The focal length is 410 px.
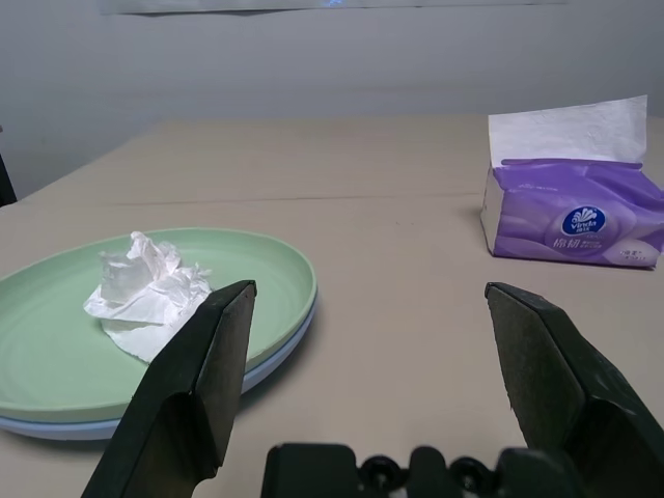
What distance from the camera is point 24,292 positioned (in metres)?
0.261

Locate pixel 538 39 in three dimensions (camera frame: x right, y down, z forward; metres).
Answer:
(0.659, -0.675, 1.280)

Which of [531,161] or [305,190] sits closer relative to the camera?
[531,161]

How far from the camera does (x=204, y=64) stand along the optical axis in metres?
1.290

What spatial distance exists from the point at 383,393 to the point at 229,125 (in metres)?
0.880

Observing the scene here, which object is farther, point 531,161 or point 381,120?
point 381,120

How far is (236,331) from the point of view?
10.5 cm

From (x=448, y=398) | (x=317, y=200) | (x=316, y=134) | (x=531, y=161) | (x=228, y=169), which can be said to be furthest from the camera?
(x=316, y=134)

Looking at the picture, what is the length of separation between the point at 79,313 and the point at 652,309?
0.369 metres

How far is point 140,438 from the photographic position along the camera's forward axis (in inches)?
2.62

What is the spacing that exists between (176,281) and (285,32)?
1.241 m

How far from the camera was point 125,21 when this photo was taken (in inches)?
47.95

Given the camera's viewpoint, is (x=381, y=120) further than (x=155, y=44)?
No

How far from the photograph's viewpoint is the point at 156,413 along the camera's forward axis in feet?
0.233

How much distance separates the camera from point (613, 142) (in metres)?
0.320

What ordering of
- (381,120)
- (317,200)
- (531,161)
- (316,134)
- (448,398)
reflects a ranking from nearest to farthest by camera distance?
(448,398) → (531,161) → (317,200) → (316,134) → (381,120)

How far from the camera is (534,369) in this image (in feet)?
0.302

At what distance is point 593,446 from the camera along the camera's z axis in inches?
2.90

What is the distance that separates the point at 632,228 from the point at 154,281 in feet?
1.076

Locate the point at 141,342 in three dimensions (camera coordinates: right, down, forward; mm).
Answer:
(-100, 48, 211)

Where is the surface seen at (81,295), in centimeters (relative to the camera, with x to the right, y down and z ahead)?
(-16.7, 2.9, 26.7)

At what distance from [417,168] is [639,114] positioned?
0.974 feet

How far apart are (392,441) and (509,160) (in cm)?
25.6
